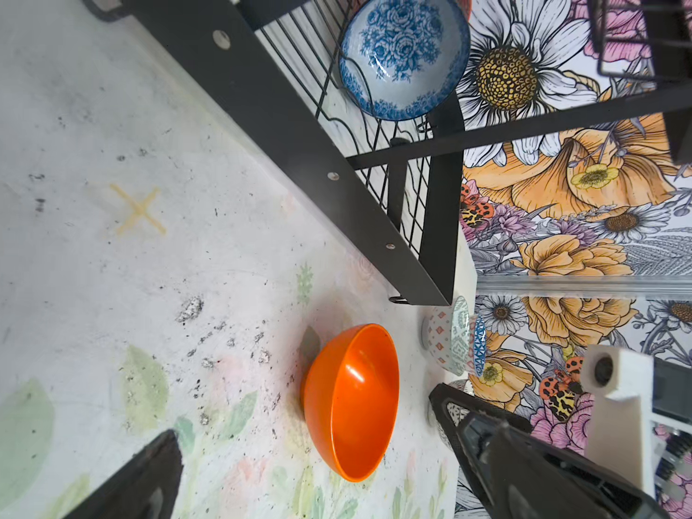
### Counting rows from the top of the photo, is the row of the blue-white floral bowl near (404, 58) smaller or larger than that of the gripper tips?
Smaller.

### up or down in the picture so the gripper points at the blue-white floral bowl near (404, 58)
Up.

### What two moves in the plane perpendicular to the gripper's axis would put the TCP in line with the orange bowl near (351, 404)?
Right by 1.2 cm / down by 14.3 cm.

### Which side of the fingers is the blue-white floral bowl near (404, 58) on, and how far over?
Right by 7.0 cm.

